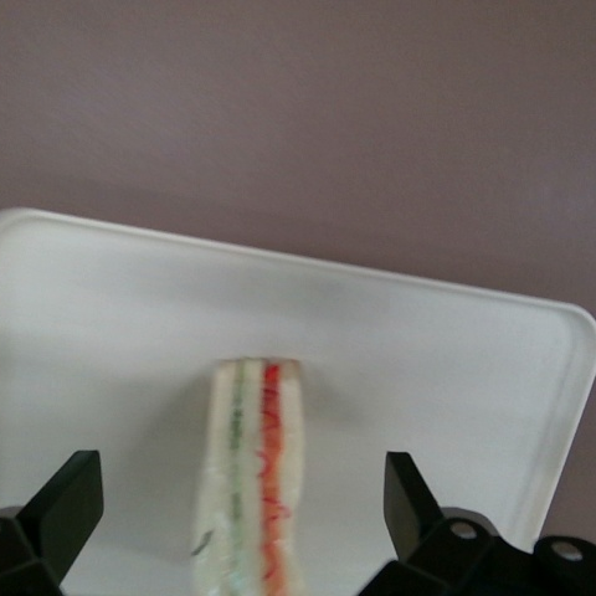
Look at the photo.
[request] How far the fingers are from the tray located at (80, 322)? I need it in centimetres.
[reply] Roughly 15.6 cm.
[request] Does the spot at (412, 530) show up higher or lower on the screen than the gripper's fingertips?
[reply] Lower.
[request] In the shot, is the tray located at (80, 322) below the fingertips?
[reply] No.
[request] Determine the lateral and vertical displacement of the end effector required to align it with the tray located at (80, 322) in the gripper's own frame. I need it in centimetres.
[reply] Left by 10.2 cm, up by 2.4 cm.
